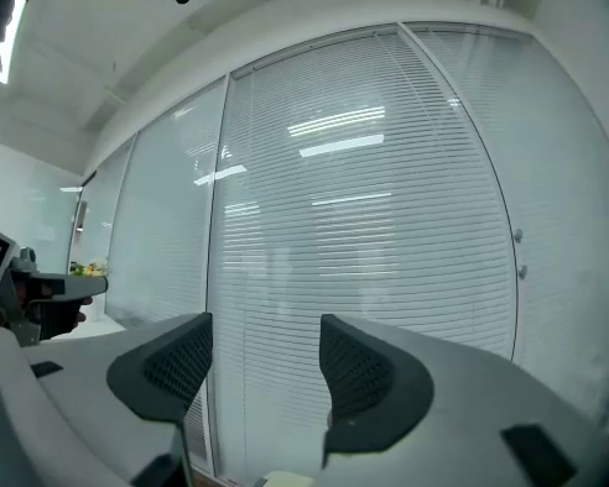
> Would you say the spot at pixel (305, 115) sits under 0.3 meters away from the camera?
No
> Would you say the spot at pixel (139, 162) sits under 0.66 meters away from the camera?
No
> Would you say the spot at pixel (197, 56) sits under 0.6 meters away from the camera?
No
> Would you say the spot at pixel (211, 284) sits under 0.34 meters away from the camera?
No
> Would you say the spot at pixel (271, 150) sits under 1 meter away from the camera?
Yes
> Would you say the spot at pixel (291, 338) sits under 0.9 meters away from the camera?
Yes
